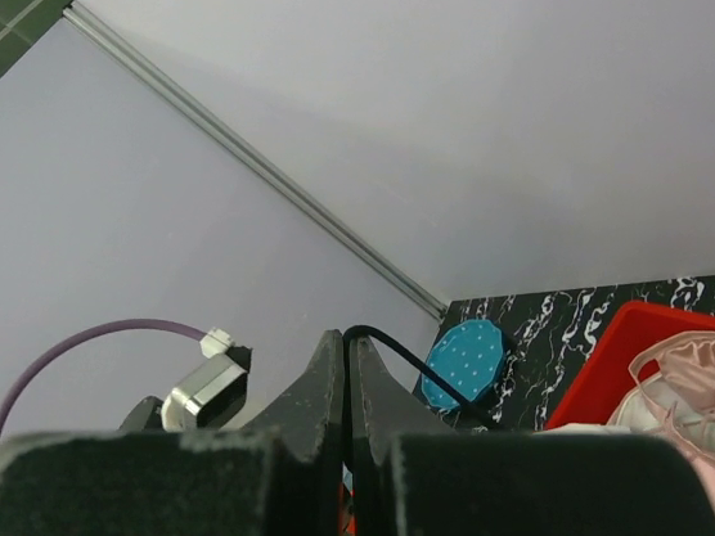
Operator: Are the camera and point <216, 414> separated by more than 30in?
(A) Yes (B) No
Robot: B
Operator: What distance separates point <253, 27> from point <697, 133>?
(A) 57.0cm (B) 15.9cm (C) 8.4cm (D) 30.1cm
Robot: A
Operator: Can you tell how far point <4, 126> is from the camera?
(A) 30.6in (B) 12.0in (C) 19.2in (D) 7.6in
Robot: A
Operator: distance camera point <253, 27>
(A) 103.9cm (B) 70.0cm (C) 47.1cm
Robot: B
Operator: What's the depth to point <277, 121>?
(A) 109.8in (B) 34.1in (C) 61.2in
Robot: B
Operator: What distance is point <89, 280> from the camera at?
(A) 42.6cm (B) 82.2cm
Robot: B
